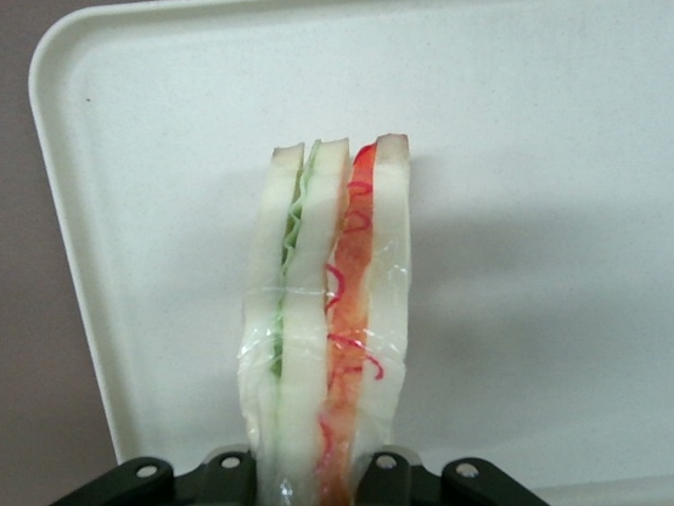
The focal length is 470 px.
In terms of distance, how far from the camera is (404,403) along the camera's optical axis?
0.232 metres

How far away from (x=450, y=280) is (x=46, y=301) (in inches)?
7.59

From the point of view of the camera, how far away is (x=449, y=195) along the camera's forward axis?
8.37 inches

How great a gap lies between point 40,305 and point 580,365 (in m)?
0.265

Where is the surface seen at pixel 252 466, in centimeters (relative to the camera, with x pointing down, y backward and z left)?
(5.1, -11.2, 2.0)

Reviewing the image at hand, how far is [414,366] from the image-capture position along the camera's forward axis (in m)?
0.228

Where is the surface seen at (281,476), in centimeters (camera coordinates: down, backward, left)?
(5.3, -10.9, 1.3)

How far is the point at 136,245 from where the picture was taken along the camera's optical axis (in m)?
0.220

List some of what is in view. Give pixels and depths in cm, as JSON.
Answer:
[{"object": "sandwich", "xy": [326, 330], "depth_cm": 12.5}, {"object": "tray", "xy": [548, 158], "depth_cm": 20.8}]

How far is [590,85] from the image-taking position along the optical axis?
7.95 inches

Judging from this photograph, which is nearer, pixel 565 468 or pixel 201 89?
pixel 201 89

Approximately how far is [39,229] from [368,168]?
16.3 centimetres

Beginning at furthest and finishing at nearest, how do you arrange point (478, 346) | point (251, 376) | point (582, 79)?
point (478, 346) → point (582, 79) → point (251, 376)

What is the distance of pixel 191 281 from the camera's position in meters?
0.223

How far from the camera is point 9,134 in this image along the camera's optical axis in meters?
0.216

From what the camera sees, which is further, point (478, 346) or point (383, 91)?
point (478, 346)

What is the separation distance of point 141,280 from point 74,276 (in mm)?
28

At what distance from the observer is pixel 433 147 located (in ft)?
0.685
